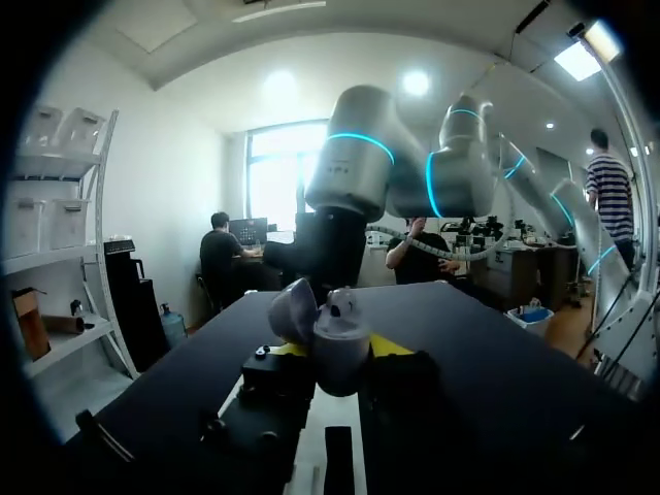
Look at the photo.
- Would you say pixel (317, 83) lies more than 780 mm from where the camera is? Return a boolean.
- True
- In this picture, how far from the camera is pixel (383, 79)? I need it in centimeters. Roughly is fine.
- 179 cm.
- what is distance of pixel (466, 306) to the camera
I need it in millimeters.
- 448 mm.
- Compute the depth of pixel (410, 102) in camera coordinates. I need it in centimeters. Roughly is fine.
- 220 cm.
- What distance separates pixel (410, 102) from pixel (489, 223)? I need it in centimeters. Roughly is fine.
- 181 cm.
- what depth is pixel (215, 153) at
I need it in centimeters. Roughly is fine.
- 241 cm.
